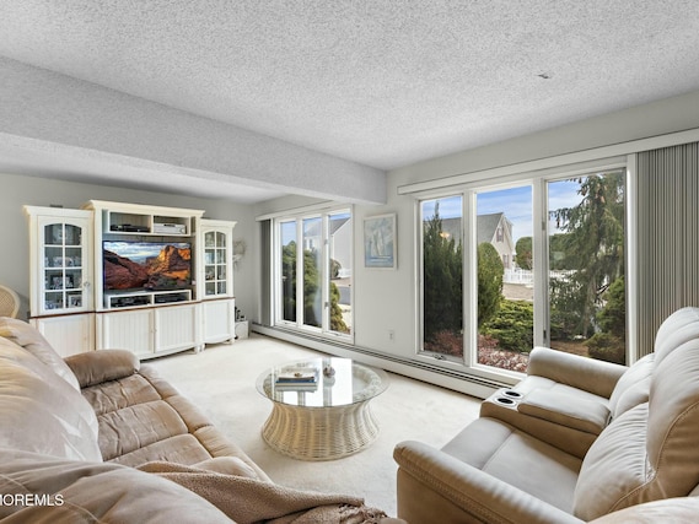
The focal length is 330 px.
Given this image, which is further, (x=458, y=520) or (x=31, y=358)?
(x=31, y=358)

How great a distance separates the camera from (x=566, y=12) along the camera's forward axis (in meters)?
1.45

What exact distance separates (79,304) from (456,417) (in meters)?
4.39

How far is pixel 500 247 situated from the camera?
10.6 feet

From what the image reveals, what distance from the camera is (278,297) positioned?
5.71 m

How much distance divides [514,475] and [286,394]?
1.44m

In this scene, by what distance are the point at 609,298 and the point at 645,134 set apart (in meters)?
1.19

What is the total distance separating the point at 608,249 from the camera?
2.64 m

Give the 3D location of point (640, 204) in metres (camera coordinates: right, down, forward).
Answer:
(1.98, -0.39, 2.36)

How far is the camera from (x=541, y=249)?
291 cm

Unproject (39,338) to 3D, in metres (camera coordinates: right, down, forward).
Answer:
(-1.92, 0.47, 1.96)

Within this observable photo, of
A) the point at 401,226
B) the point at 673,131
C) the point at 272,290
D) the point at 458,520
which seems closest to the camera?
the point at 458,520

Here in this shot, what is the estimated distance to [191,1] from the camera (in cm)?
131

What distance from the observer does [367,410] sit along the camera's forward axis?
2480 millimetres

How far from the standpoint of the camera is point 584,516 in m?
1.00

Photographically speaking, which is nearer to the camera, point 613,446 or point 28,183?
point 613,446

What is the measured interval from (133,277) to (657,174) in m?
5.43

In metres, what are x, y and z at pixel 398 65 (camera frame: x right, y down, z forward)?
(0.26, -1.06, 1.80)

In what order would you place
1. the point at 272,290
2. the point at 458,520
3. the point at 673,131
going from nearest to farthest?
the point at 458,520
the point at 673,131
the point at 272,290

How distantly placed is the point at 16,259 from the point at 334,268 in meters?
3.94

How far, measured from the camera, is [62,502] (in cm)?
49

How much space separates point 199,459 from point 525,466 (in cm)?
141

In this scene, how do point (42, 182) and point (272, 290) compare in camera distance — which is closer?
point (42, 182)
